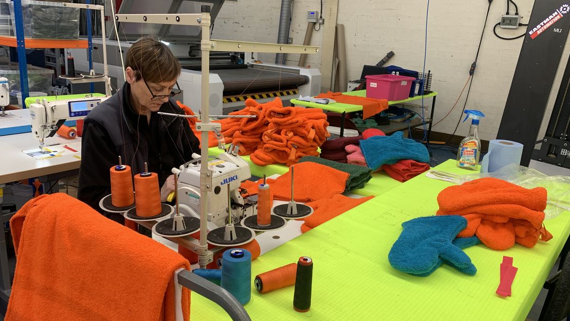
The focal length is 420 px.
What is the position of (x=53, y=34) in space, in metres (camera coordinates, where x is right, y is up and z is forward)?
(-1.77, 0.96, 3.27)

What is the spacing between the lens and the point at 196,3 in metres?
5.08

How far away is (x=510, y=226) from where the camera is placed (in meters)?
1.35

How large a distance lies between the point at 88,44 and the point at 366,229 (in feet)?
10.1

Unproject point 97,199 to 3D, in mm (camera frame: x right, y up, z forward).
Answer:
(-690, -143, 1574)

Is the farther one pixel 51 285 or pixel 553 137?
pixel 553 137

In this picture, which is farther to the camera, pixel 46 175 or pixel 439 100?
pixel 439 100

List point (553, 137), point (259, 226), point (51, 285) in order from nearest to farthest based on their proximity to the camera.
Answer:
point (51, 285), point (259, 226), point (553, 137)

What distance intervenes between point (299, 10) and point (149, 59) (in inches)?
216

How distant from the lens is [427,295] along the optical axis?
3.49ft

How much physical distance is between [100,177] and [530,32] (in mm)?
2838

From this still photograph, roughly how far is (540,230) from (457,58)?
4568 millimetres

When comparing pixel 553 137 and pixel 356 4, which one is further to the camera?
pixel 356 4

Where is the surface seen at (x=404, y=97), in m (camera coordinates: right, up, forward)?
(1.25, 0.66, 4.40)

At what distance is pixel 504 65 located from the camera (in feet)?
16.7

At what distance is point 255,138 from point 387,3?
4.31 m

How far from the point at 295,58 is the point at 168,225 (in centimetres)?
605

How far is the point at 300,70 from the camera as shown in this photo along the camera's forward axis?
5.11 meters

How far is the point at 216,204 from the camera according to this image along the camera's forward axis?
1.18 meters

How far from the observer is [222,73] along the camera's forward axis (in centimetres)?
487

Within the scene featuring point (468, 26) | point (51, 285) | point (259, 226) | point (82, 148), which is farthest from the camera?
point (468, 26)

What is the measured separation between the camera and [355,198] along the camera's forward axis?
1.79 metres

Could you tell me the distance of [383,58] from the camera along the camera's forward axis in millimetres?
5942
